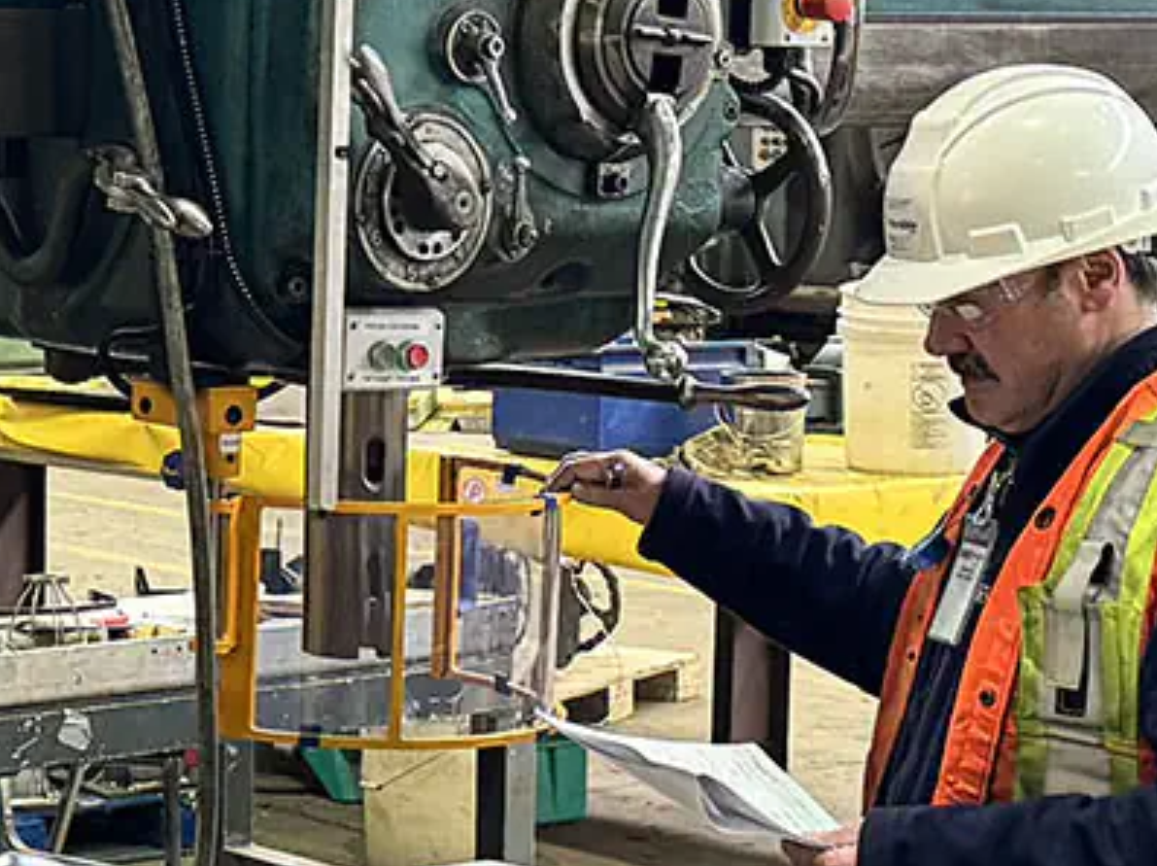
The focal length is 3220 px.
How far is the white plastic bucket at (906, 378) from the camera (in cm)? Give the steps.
Opposite edges: (910, 307), (910, 476)
Physical span ~ 28.8 cm
Span in the image = 476 - 307 = 169 px
Distance from the camera = focal length * physical span / span in the image = 3220 * 28.8 / 169 = 548.7 cm
